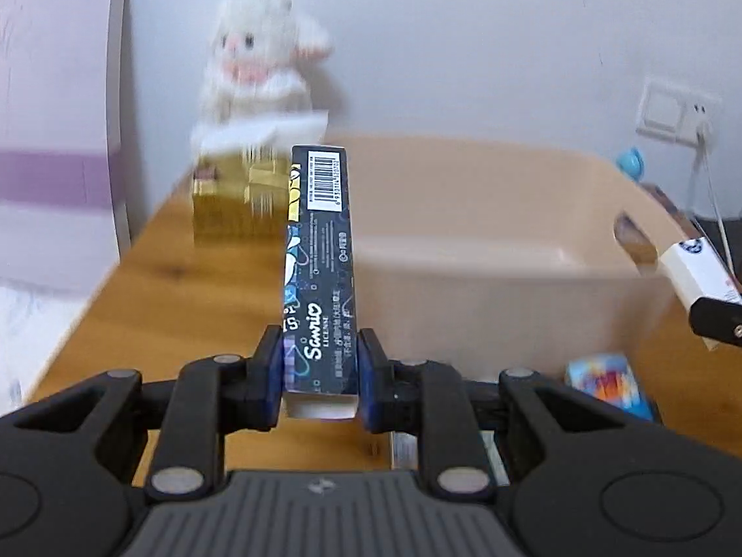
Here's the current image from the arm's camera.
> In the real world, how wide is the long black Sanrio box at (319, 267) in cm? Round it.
2 cm
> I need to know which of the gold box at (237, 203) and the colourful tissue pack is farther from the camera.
the gold box
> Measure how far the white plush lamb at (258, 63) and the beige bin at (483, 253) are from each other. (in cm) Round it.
34 cm
